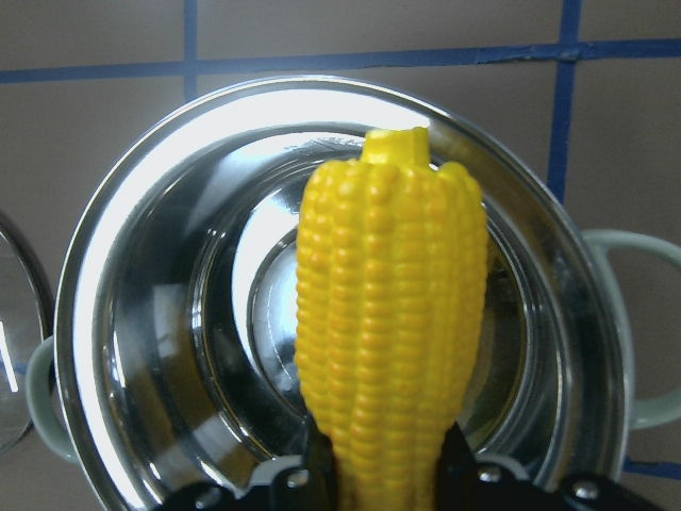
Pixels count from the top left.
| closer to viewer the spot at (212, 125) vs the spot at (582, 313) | the spot at (582, 313) |
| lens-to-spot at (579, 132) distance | 28.1cm |
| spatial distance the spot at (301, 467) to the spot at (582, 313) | 10.9cm |
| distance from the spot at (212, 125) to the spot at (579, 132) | 20.5cm |
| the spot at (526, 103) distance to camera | 28.8cm |
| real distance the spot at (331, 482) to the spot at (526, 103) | 24.6cm |
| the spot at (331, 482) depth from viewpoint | 12.2cm |
